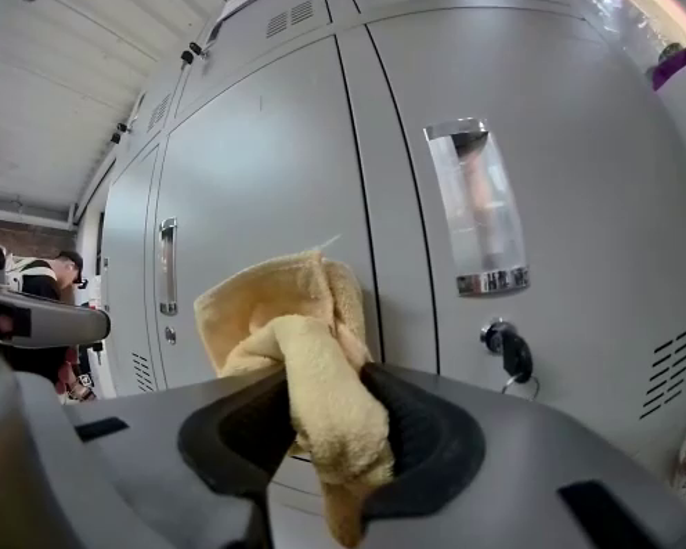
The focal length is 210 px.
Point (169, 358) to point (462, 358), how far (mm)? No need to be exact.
280mm
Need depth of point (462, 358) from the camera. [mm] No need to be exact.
104mm
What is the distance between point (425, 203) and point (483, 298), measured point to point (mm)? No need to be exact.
61mm
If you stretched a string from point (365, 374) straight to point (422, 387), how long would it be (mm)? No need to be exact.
31mm
